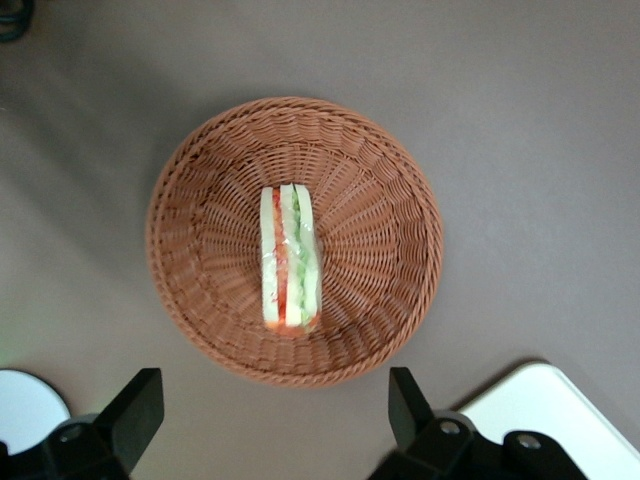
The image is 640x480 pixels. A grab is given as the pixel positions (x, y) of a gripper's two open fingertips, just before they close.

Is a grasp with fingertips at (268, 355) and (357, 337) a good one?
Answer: No

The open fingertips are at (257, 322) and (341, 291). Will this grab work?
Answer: Yes

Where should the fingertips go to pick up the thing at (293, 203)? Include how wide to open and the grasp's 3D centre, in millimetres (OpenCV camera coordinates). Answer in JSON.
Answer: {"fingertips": [[245, 294], [338, 281]], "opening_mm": 83, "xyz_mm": [-27, 37, 336]}

